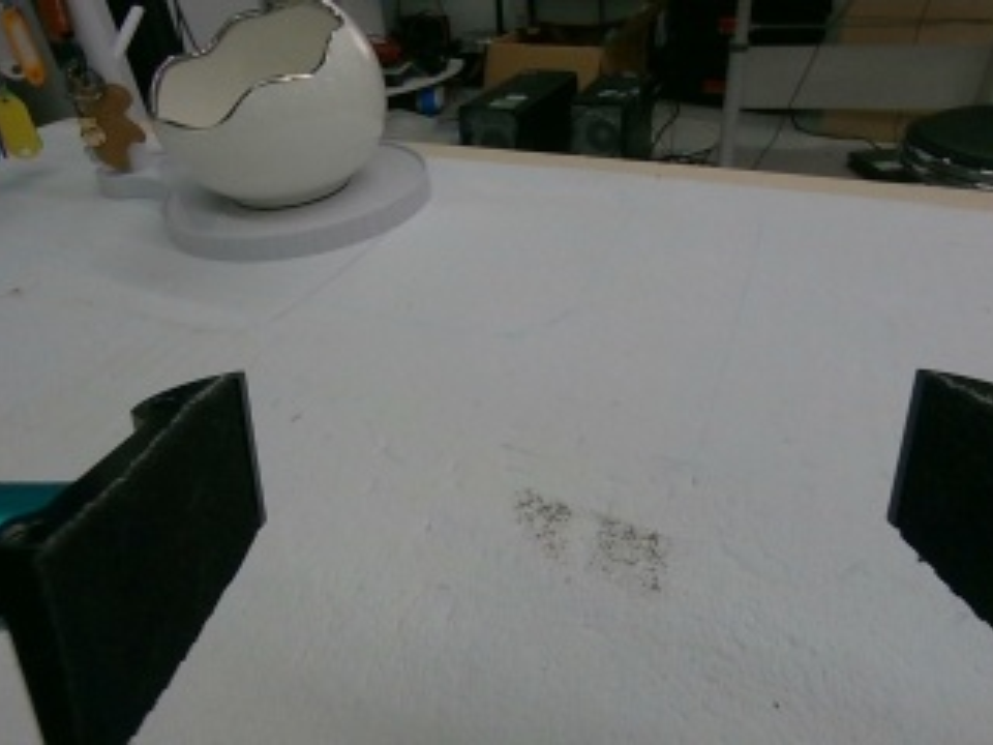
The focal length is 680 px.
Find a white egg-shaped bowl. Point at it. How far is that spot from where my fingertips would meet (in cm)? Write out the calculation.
Where the fingertips would meet: pixel (555, 411), depth ≈ 11.2 cm
White egg-shaped bowl: pixel (268, 103), depth ≈ 34.2 cm
Ahead = object depth − fingertip depth = 34.2 − 11.2 = 23.0 cm
Right of the fingertips ≈ -12.8 cm
Down from the fingertips ≈ -14.3 cm
Total distance = √(ahead² + right² + down²) = √(23.0² + (-12.8)² + (-14.3)²) = 30.0 cm
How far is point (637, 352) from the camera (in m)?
0.283
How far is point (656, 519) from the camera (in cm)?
21.1
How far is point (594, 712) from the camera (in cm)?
16.4
